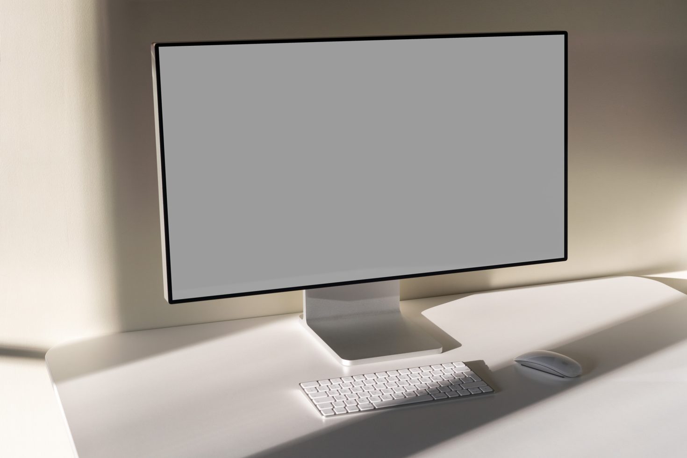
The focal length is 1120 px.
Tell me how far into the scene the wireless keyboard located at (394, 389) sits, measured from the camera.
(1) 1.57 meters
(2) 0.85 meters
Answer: (1)
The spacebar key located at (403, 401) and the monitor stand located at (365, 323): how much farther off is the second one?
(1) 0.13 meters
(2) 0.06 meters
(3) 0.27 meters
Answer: (3)
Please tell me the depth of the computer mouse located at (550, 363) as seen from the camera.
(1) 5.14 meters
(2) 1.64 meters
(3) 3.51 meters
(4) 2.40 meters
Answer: (2)
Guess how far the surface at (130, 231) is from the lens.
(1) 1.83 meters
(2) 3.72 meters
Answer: (1)
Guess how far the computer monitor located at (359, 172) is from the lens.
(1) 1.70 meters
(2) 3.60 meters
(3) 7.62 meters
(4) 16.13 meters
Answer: (1)
